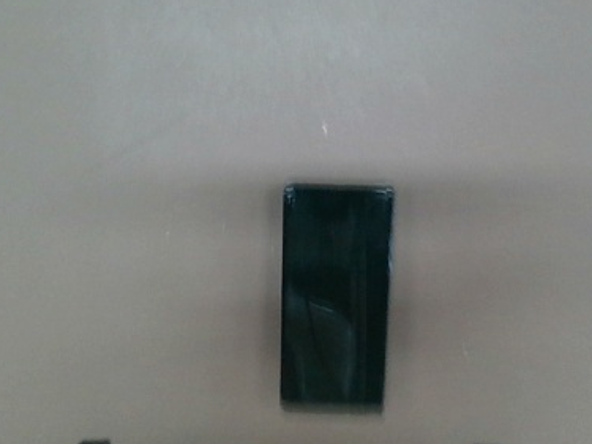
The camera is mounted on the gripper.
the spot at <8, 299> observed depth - 41.7 centimetres
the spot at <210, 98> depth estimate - 38.9 centimetres
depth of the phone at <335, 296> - 39.7 centimetres
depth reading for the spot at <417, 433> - 42.0 centimetres
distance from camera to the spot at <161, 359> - 42.0 centimetres
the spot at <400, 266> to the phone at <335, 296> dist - 4.8 centimetres
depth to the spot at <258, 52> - 38.3 centimetres
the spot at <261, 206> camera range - 40.0 centimetres
